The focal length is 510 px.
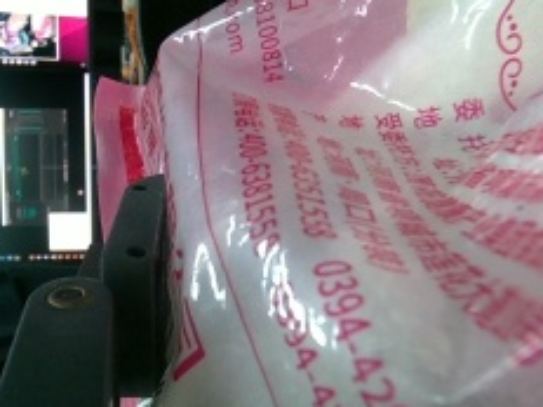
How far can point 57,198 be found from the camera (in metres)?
1.58

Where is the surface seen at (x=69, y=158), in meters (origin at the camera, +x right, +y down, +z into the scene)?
(-0.650, -0.145, 1.579)

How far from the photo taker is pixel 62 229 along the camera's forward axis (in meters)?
1.59

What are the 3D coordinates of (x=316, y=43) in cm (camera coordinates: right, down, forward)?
(1.3, -5.0, 16.5)

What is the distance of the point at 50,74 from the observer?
155.7cm

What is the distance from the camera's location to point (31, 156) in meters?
1.55

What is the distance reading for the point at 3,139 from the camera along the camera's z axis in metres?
1.53

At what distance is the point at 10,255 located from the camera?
5.128 ft

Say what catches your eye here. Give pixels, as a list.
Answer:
- bag (412,229)

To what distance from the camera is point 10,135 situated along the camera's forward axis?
5.050 feet

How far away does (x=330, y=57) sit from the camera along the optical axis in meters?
0.17
